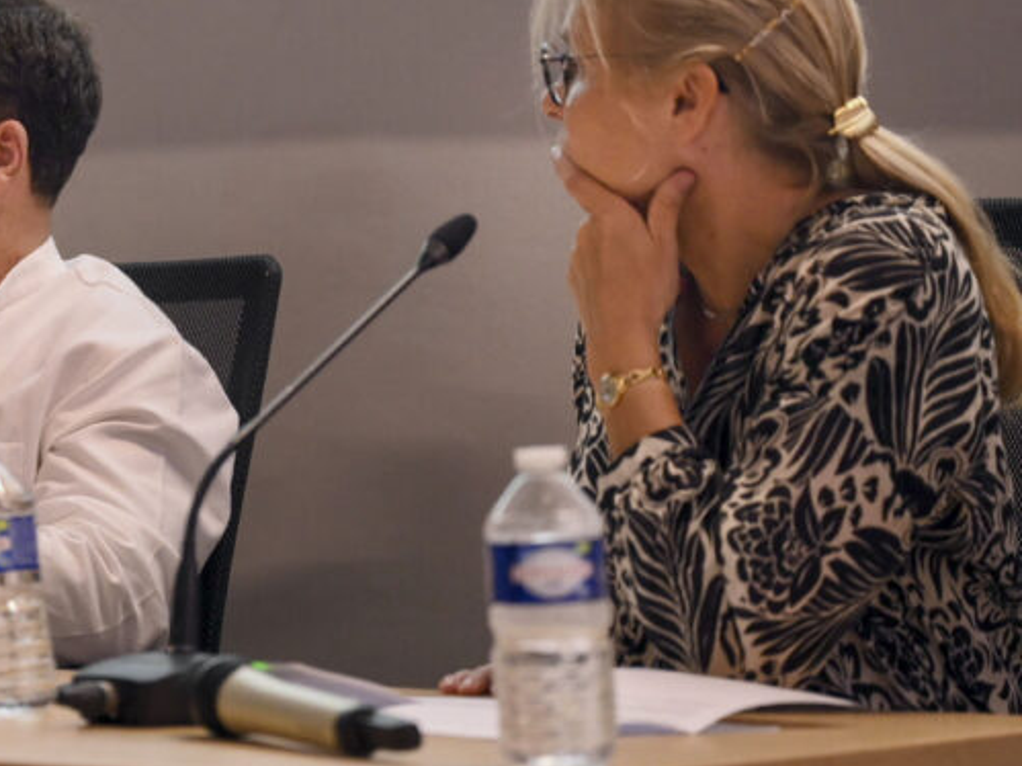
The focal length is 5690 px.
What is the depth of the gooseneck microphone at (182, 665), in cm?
361.9
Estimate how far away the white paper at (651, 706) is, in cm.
368.8
